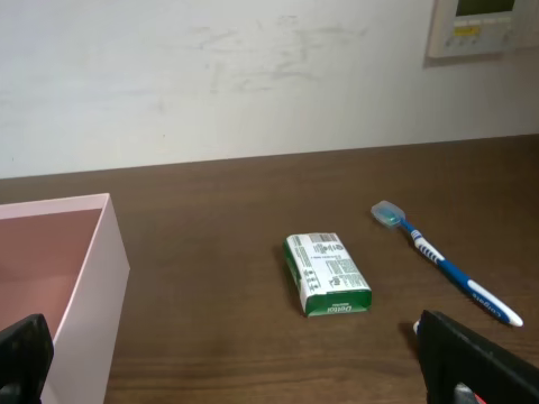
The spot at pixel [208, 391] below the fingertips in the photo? yes
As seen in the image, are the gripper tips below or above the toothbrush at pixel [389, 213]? below
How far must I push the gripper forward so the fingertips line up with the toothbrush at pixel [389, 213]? 30.7 centimetres
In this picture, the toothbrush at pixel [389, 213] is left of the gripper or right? right
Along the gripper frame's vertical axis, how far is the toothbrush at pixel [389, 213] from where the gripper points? down by 11.8 centimetres
